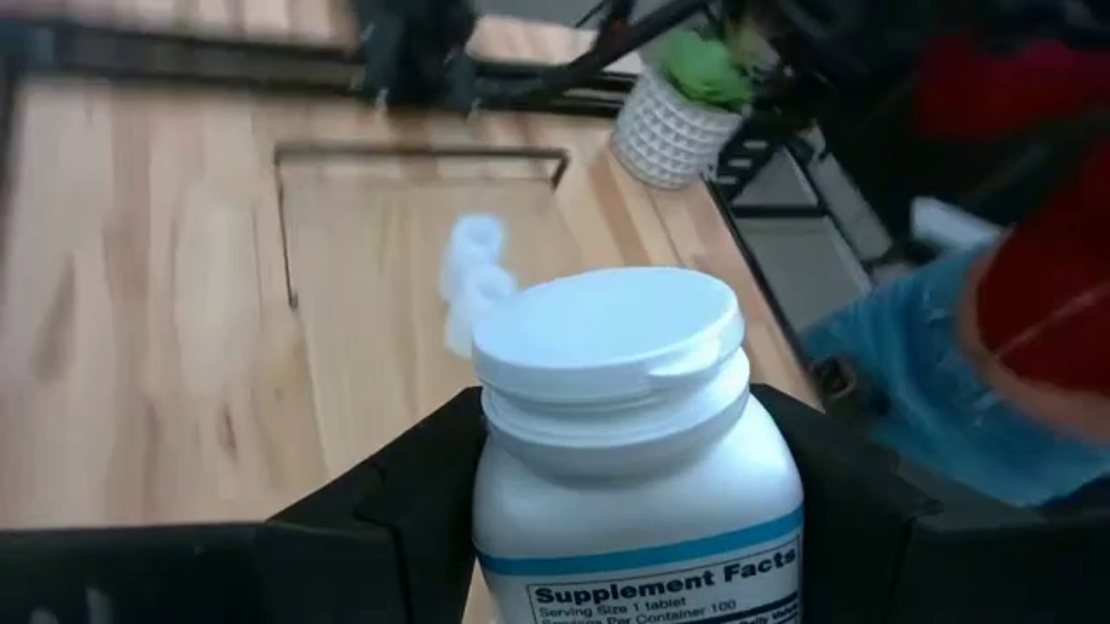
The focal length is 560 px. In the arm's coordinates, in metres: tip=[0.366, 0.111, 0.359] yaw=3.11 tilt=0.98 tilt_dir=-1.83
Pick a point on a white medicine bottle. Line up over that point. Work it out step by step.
White medicine bottle: pixel (606, 347)
Where the gripper would land: (612, 416)
Error right in the image ~ -0.016 m
Error up in the image ~ -0.009 m, after correcting for the viewing angle (in raw pixels, the point is above the landing spot)
Image right, in the arm's axes = (cos(yaw), sin(yaw)) = (cos(3.11), sin(3.11)) = (-1.000, 0.032)
Image up, in the arm's axes = (-sin(yaw), cos(yaw)) = (-0.032, -1.000)
Move = error right * image right + error up * image up = -0.016 * (-1.000, 0.032) + (-0.009) * (-0.032, -1.000) = (0.016, 0.008) m
Goal = tip + move = (0.366, 0.111) + (0.016, 0.008) = (0.382, 0.119) m
Length of the move = sqrt(0.016**2 + 0.008**2) = 0.018 m
Lined up before moving (within 0.02 m)? 0.018 < 0.02, so yes
